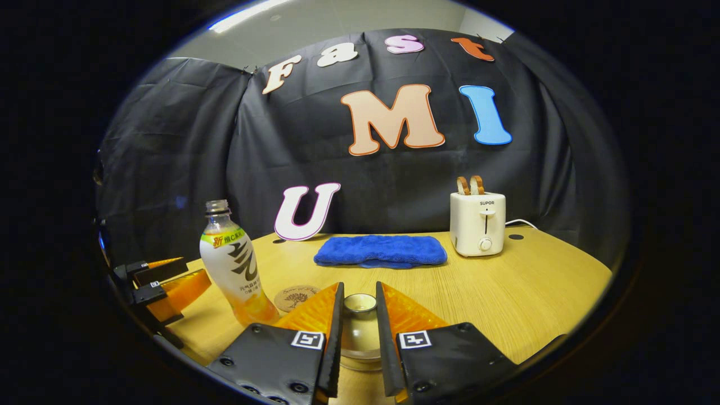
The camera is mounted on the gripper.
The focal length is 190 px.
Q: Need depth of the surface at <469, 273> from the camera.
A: 31.3cm
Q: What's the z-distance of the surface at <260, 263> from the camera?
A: 44.6cm
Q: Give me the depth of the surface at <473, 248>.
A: 37.3cm
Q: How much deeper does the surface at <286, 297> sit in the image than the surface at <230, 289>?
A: 13.2cm
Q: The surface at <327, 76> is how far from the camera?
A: 73.5cm
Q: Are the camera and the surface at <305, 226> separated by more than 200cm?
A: Nope
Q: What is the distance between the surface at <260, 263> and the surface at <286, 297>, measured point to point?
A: 24.5cm
